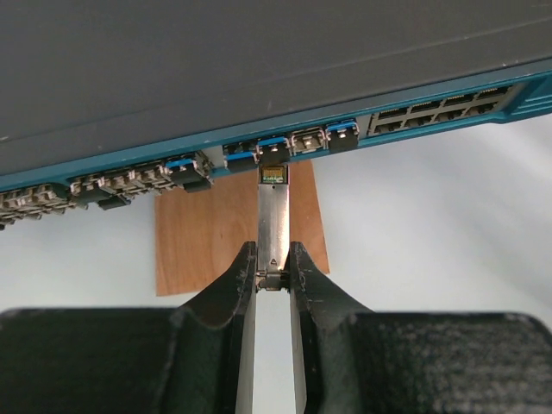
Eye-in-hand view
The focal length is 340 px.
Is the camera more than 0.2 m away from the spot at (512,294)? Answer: yep
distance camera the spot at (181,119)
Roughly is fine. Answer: 0.14 m
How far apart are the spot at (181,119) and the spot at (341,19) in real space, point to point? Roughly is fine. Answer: 0.08 m
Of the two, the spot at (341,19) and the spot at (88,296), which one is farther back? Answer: the spot at (88,296)
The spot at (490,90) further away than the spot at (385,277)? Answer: nope
